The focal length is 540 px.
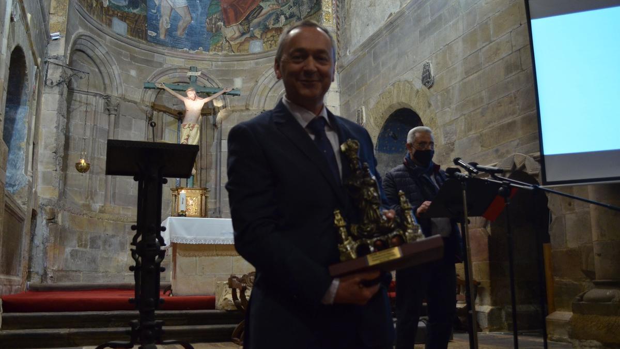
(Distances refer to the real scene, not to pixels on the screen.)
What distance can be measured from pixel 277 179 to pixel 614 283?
14.2 feet

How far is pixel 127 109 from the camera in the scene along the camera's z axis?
11641 mm

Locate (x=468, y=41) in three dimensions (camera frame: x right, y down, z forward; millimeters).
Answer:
(2134, -1791, 7254)

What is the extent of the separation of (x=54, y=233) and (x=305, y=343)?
9.34 meters

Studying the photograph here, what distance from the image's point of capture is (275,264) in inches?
45.1

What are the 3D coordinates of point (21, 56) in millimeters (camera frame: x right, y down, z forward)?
(-3791, -1550, 7105)

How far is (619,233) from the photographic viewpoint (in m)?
4.65

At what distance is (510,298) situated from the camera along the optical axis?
21.4ft

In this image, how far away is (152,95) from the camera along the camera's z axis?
39.5 ft

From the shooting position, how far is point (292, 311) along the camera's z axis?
119 cm

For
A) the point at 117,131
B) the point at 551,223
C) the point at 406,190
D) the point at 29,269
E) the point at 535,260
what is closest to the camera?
the point at 406,190

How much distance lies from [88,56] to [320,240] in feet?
36.5

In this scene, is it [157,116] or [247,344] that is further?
[157,116]

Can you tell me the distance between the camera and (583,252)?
16.6 feet

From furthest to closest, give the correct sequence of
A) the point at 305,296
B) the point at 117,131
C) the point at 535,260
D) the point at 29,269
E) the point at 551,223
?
the point at 117,131, the point at 29,269, the point at 535,260, the point at 551,223, the point at 305,296

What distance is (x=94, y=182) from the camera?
10.9m

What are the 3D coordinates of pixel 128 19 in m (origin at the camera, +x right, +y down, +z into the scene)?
(-3.99, -3.40, 11.90)

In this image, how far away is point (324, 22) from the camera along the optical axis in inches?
436

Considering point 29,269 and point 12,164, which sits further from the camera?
point 29,269

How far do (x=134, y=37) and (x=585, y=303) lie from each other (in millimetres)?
10549

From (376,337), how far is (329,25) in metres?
10.4

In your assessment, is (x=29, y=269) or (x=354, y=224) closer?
(x=354, y=224)

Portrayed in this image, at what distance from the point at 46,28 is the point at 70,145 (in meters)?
2.42
